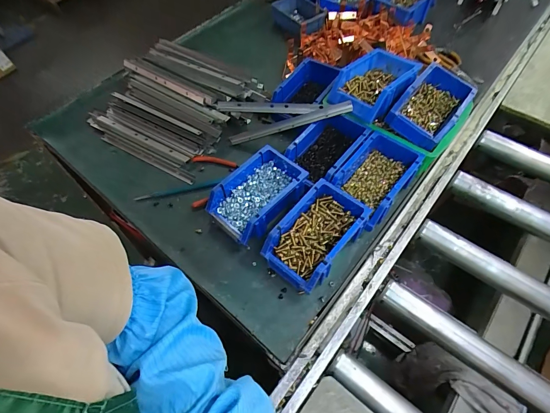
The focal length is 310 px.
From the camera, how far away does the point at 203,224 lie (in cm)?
55.3

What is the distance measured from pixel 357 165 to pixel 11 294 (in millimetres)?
512

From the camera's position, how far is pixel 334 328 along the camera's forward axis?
0.47 metres

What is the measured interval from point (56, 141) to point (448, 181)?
0.84 meters

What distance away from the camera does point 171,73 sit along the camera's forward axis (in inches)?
26.74

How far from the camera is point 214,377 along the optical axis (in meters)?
0.27

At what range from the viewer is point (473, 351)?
467mm

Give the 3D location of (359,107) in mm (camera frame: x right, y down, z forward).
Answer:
(156, -182, 562)

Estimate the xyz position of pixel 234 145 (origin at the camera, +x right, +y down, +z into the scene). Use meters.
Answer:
(-0.087, -0.131, 0.659)

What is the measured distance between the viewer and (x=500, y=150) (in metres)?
0.67

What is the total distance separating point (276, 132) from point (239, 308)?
0.34m

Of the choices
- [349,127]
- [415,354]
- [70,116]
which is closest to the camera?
[349,127]

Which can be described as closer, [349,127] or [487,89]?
[349,127]

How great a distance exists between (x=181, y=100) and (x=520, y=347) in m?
0.94

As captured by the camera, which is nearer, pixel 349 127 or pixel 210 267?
pixel 210 267

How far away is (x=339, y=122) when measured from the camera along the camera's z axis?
58.1 cm

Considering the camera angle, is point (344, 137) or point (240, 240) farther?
point (344, 137)

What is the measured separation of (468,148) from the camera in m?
0.65

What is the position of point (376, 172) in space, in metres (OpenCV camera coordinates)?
(0.187, -0.063, 0.559)

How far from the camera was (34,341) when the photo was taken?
0.546 feet

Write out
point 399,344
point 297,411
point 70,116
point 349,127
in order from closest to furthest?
1. point 297,411
2. point 349,127
3. point 70,116
4. point 399,344

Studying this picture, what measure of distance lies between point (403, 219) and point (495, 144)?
31.4cm

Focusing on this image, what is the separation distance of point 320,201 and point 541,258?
0.65 m
